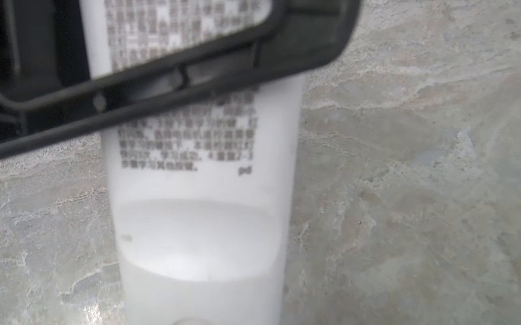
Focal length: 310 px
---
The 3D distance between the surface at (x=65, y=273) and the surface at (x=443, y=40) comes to 34.1 cm.
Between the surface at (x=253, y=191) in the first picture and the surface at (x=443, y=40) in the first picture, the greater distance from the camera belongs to the surface at (x=443, y=40) in the first picture.
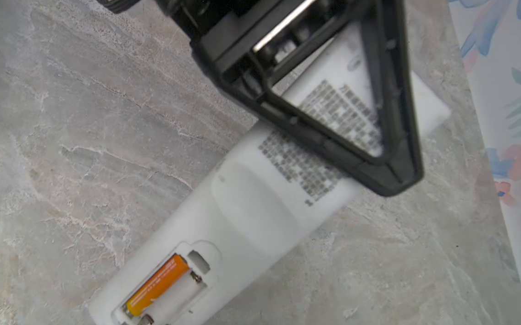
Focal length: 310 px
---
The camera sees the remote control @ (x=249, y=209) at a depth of 13.5 cm.
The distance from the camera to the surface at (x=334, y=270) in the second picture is 36.9 cm.
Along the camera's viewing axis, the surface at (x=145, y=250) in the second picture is 14.1 cm out.
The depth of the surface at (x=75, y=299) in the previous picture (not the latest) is 19.6 cm.
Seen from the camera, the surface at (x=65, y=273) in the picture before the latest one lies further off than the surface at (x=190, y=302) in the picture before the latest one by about 12.3 cm.
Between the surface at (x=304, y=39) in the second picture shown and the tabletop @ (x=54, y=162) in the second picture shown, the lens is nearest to the surface at (x=304, y=39) in the second picture shown.
